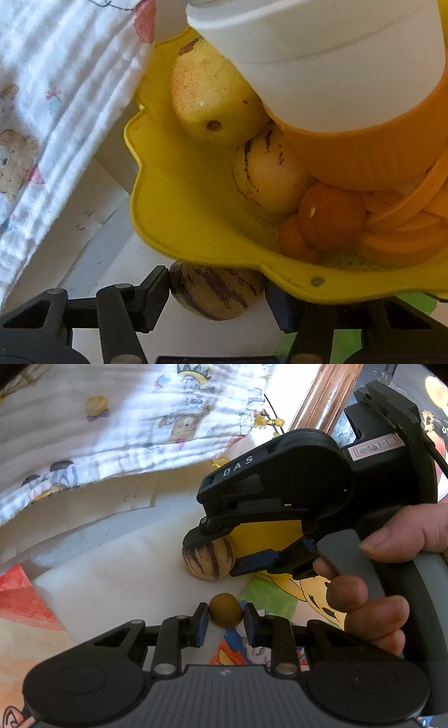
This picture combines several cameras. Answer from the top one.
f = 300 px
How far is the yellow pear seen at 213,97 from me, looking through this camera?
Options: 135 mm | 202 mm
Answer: 135 mm
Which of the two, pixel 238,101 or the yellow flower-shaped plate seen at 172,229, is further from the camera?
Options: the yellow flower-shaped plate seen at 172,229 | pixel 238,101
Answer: pixel 238,101
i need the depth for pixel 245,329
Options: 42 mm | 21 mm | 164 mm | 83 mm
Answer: 164 mm
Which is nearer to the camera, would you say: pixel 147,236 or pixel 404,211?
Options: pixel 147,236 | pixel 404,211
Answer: pixel 147,236
